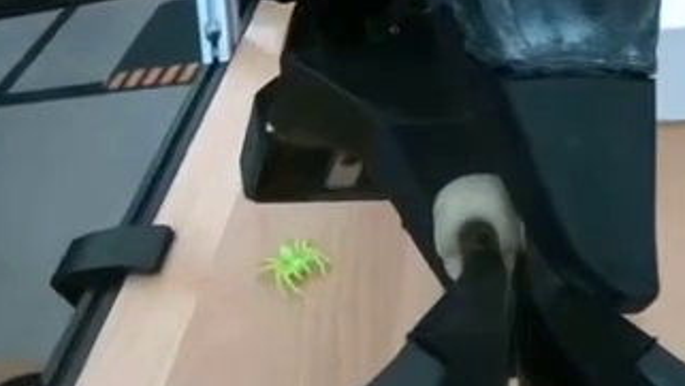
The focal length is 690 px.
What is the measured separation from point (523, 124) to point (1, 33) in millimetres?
3093

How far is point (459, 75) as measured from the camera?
0.107 m

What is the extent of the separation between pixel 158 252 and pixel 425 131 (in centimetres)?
23.4

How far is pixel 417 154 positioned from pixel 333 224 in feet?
0.637

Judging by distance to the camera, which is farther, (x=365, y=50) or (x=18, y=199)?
(x=18, y=199)

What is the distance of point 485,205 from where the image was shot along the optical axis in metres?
0.113

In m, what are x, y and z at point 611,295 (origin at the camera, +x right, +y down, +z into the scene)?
(0.038, 0.015, 0.095)

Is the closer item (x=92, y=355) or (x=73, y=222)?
(x=92, y=355)

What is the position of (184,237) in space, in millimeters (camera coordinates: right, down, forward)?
(-75, 21, 354)

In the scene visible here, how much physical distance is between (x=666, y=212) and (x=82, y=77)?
232.5 centimetres

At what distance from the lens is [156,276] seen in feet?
1.124

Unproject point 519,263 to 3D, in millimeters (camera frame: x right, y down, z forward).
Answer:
(26, 10, 101)

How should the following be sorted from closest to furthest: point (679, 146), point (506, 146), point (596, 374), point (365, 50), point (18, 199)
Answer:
point (596, 374), point (506, 146), point (365, 50), point (679, 146), point (18, 199)

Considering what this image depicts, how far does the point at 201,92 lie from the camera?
442 millimetres

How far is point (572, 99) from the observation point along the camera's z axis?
101 mm

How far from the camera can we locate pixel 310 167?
0.664 ft

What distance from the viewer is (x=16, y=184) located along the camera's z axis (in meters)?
2.034

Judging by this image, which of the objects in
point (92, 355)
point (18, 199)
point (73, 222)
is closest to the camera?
point (92, 355)

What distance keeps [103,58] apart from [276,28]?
6.888ft

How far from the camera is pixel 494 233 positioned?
0.362 feet

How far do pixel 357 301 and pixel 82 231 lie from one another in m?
1.617

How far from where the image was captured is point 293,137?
15.9 centimetres

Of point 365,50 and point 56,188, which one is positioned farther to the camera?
point 56,188
